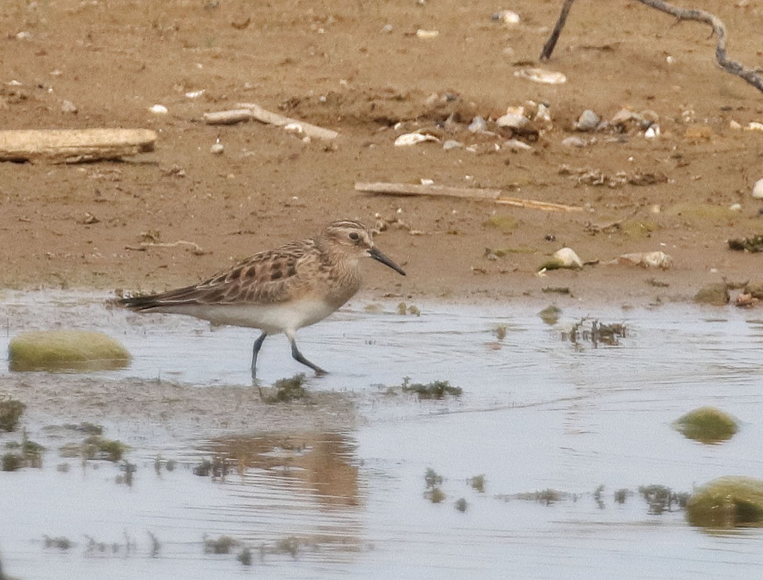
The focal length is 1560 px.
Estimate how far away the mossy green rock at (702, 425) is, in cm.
737.1
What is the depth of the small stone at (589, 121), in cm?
1432.8
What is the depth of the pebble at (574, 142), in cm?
1397.7
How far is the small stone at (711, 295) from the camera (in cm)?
1072.7
